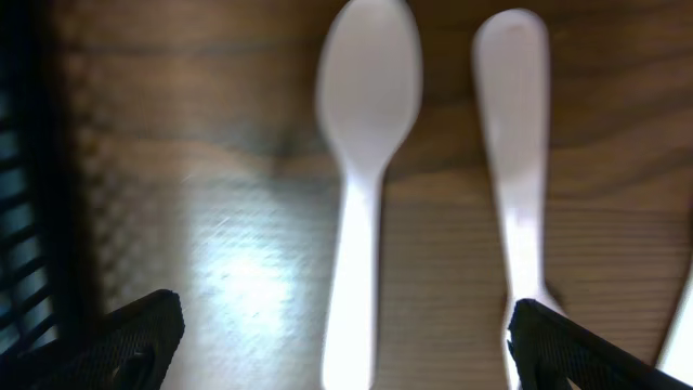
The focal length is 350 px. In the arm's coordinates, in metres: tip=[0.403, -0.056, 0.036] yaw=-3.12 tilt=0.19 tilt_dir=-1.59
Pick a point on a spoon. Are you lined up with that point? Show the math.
Spoon: at (369, 72)
Spot straight below the gripper: (342, 250)
Offset right in the image ≈ 0.009 m
Offset up in the image ≈ 0.069 m
Image right, in the arm's axes = (cos(yaw), sin(yaw)) = (cos(-3.12), sin(-3.12)) = (-1.000, -0.022)
Image up, in the arm's axes = (-sin(yaw), cos(yaw)) = (0.022, -1.000)
Move = offset right × image right + offset up × image up = 0.009 × (-1.000, -0.022) + 0.069 × (0.022, -1.000) = (-0.007, -0.069) m
Target = tip + move = (0.403, -0.056) + (-0.007, -0.069) = (0.396, -0.125) m
Length of the move = √((-0.007)² + (-0.069)²) = 0.069 m
Lined up (within 0.02 m)? 0.069 ≥ 0.02, so no
